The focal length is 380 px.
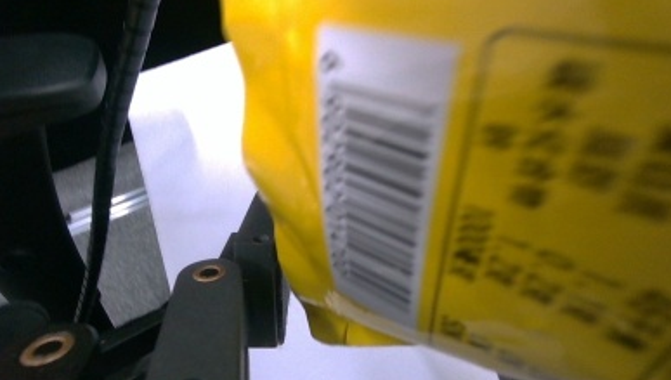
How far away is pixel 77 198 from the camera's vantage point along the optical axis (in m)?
1.17

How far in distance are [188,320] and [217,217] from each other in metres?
0.17

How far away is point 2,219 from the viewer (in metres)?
0.25

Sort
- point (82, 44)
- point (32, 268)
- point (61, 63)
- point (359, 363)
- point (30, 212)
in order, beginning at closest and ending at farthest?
point (359, 363), point (61, 63), point (82, 44), point (30, 212), point (32, 268)

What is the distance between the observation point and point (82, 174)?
1.17 metres

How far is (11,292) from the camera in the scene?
294 mm

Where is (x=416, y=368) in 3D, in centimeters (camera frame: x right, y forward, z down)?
(3.5, 16.1, 7.6)

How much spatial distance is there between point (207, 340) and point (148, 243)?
3.596ft

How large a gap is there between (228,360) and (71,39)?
27.3 centimetres

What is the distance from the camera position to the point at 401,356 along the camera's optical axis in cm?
16.5

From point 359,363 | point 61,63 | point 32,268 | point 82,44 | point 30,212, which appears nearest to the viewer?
point 359,363

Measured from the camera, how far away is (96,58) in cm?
23.4

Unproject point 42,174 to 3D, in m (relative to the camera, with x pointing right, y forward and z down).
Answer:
(-0.203, 0.254, -0.011)

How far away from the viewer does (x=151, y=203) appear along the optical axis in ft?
0.78

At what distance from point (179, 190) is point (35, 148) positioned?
98 mm

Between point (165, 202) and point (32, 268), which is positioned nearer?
point (165, 202)

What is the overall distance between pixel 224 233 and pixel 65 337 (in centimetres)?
15.7

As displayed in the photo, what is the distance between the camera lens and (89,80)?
21.4 cm

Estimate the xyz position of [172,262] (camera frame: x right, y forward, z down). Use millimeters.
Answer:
(-92, 209, 41)

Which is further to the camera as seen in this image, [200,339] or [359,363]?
[359,363]

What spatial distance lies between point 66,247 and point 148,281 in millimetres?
736

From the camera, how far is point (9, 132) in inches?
7.94

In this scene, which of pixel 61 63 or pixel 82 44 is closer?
pixel 61 63
